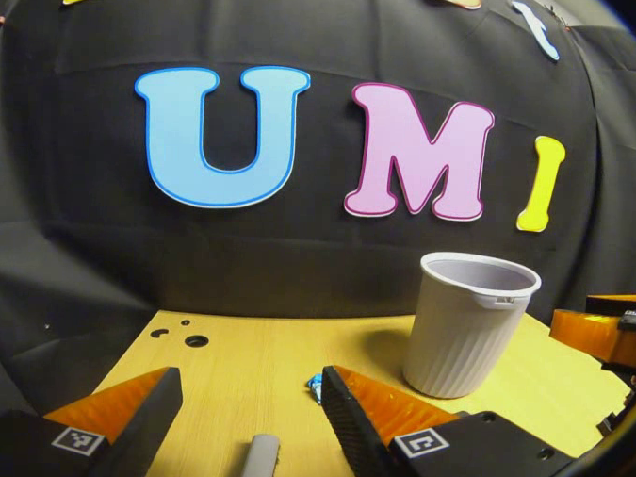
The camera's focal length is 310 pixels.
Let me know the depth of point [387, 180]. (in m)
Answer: 0.563
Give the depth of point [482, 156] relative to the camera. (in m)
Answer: 0.558
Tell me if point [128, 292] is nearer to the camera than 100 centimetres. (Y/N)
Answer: Y
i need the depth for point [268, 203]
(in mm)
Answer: 537
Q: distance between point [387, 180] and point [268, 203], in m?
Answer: 0.234
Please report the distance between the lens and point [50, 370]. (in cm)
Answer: 38.8
